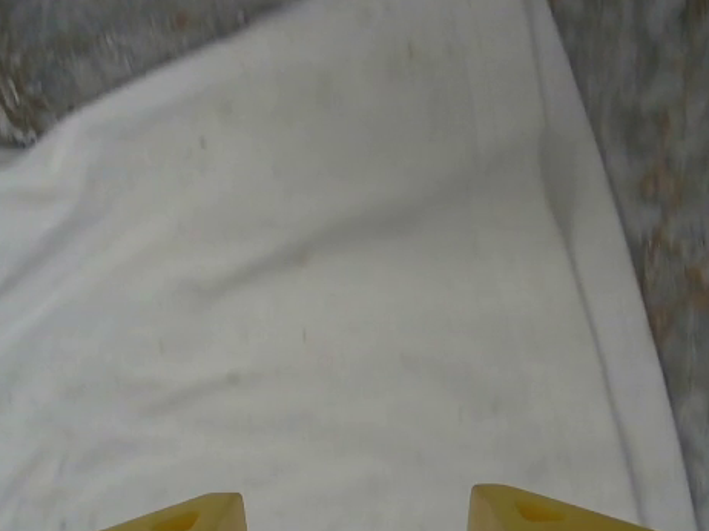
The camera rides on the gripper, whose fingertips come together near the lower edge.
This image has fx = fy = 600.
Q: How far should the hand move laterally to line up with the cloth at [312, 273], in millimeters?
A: About 13 mm left.
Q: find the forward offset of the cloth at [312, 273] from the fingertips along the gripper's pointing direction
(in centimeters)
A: 10.6 cm more.
